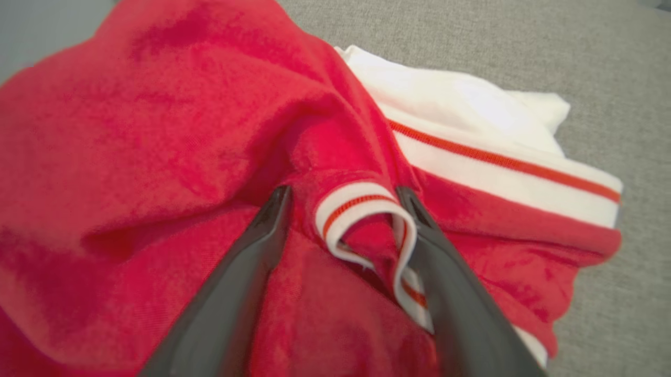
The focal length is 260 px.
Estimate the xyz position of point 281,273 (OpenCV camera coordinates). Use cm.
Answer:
(-1.8, 3.1, 8.5)

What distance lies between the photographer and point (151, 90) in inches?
3.40

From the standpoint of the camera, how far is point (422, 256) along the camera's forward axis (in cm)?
7.7

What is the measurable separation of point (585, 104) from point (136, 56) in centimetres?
18.3

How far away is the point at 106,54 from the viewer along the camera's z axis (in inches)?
3.15

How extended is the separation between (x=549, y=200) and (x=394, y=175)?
0.170ft

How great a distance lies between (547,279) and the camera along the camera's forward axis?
0.08 meters

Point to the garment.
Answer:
(158, 130)

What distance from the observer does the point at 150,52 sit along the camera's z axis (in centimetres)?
8.4

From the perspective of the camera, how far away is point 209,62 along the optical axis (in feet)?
0.30

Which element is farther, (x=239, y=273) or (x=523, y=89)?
(x=523, y=89)

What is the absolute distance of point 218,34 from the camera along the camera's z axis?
0.09 m

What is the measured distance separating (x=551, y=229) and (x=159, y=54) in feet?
0.48

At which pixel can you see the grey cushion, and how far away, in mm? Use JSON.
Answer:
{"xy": [603, 62], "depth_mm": 121}

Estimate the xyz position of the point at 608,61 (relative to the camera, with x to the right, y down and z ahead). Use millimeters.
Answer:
(139, -61, 121)

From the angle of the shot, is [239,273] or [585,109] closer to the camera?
[239,273]

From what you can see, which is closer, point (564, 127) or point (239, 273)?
point (239, 273)

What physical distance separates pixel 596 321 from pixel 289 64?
140 mm

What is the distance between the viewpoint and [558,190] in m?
0.08
